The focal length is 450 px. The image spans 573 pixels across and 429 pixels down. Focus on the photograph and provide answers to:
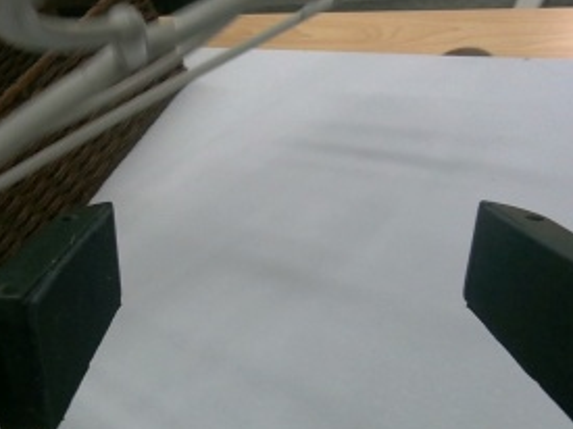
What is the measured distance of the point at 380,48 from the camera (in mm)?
454

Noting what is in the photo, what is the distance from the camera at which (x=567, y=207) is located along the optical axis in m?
0.294

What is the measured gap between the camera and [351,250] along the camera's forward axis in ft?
1.030

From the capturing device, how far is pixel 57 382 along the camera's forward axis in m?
0.070

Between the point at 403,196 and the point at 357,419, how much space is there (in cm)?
15.3

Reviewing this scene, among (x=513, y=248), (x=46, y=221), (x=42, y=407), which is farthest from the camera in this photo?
(x=46, y=221)

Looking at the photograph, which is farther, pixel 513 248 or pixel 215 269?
pixel 215 269

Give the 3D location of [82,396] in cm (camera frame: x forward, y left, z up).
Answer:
(29.9, 14.0, -12.5)

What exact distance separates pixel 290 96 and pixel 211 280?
195 mm

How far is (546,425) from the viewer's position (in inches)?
9.07

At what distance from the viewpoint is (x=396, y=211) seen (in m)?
0.323

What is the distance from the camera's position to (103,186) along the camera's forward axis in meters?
0.421

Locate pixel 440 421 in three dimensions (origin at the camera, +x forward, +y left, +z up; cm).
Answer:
(24.2, -7.9, -10.8)

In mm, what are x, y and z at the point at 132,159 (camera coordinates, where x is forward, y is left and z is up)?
(433, 152, 54)

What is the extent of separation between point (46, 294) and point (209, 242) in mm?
285

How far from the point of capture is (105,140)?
0.414 meters

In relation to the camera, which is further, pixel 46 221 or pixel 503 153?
pixel 46 221

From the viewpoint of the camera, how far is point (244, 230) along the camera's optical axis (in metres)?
0.348

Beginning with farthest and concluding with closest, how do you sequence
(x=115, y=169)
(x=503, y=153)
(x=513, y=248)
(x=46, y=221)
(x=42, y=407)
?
(x=115, y=169), (x=46, y=221), (x=503, y=153), (x=513, y=248), (x=42, y=407)

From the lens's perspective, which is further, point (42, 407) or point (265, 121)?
point (265, 121)

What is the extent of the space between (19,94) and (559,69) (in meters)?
0.420

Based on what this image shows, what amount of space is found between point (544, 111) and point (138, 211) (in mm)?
328

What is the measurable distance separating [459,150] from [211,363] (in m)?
0.230
